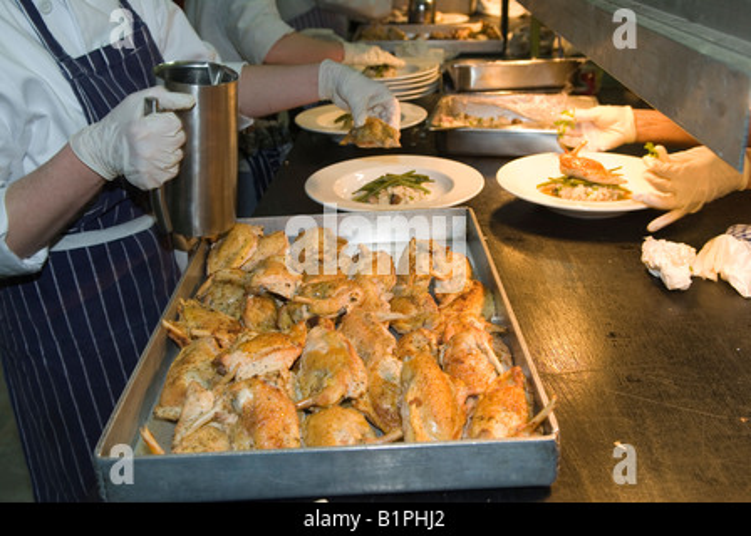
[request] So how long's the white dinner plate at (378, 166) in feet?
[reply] 0.9ft.
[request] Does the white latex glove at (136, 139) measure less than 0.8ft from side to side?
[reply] Yes.
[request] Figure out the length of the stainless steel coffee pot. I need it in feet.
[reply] 0.8ft.
